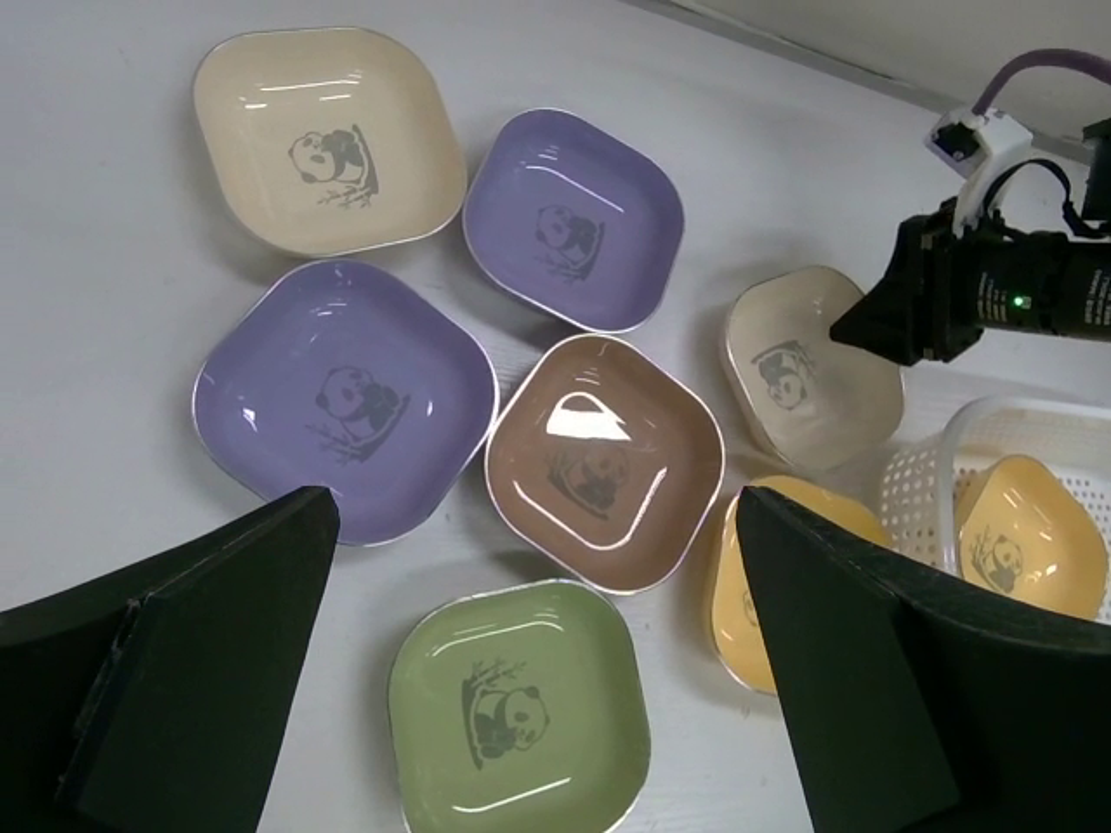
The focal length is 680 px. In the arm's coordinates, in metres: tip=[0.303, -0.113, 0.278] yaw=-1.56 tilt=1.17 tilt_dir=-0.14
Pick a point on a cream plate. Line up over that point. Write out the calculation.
Cream plate: pixel (337, 157)
Spot straight below the gripper: (392, 564)
Offset right in the picture ≈ -0.050 m
Offset up in the picture ≈ 0.253 m
Picture right, in the arm's axes = (cos(yaw), sin(yaw)) = (cos(-1.56), sin(-1.56)) = (0.011, -1.000)
Picture up, in the arm's axes = (-sin(yaw), cos(yaw)) = (1.000, 0.011)
Move = offset right * picture right + offset up * picture up = -0.050 * (0.011, -1.000) + 0.253 * (1.000, 0.011) = (0.252, 0.053) m
Target = tip + move = (0.303, -0.113) + (0.252, 0.053) = (0.555, -0.060) m
Distance to move = sqrt(0.252^2 + 0.053^2) = 0.258 m
Lined up already (within 0.02 m)? 0.258 >= 0.02, so no
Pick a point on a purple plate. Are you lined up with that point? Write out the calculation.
Purple plate: pixel (349, 389)
Spot straight below the gripper: (392, 564)
Offset right in the picture ≈ -0.031 m
Offset up in the picture ≈ 0.101 m
Picture right, in the arm's axes = (cos(yaw), sin(yaw)) = (cos(-1.56), sin(-1.56)) = (0.011, -1.000)
Picture up, in the arm's axes = (-sin(yaw), cos(yaw)) = (1.000, 0.011)
Move = offset right * picture right + offset up * picture up = -0.031 * (0.011, -1.000) + 0.101 * (1.000, 0.011) = (0.101, 0.032) m
Target = tip + move = (0.303, -0.113) + (0.101, 0.032) = (0.404, -0.081) m
Distance to move = sqrt(0.101^2 + 0.032^2) = 0.106 m
Lined up (within 0.02 m)? 0.106 >= 0.02, so no
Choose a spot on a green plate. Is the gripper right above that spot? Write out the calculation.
Green plate: pixel (518, 719)
Spot straight below the gripper: (392, 564)
Offset right in the picture ≈ 0.078 m
Offset up in the picture ≈ -0.088 m
Picture right, in the arm's axes = (cos(yaw), sin(yaw)) = (cos(-1.56), sin(-1.56)) = (0.011, -1.000)
Picture up, in the arm's axes = (-sin(yaw), cos(yaw)) = (1.000, 0.011)
Move = offset right * picture right + offset up * picture up = 0.078 * (0.011, -1.000) + (-0.088) * (1.000, 0.011) = (-0.087, -0.079) m
Target = tip + move = (0.303, -0.113) + (-0.087, -0.079) = (0.216, -0.192) m
Distance to move = sqrt((-0.087)^2 + (-0.079)^2) = 0.118 m
Lined up (within 0.02 m)? 0.118 >= 0.02, so no
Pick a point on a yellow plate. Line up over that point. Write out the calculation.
Yellow plate: pixel (735, 623)
Spot straight below the gripper: (392, 564)
Offset right in the picture ≈ 0.231 m
Offset up in the picture ≈ -0.035 m
Picture right, in the arm's axes = (cos(yaw), sin(yaw)) = (cos(-1.56), sin(-1.56)) = (0.011, -1.000)
Picture up, in the arm's axes = (-sin(yaw), cos(yaw)) = (1.000, 0.011)
Move = offset right * picture right + offset up * picture up = 0.231 * (0.011, -1.000) + (-0.035) * (1.000, 0.011) = (-0.032, -0.231) m
Target = tip + move = (0.303, -0.113) + (-0.032, -0.231) = (0.271, -0.344) m
Distance to move = sqrt((-0.032)^2 + (-0.231)^2) = 0.233 m
Lined up already (within 0.02 m)? 0.233 >= 0.02, so no
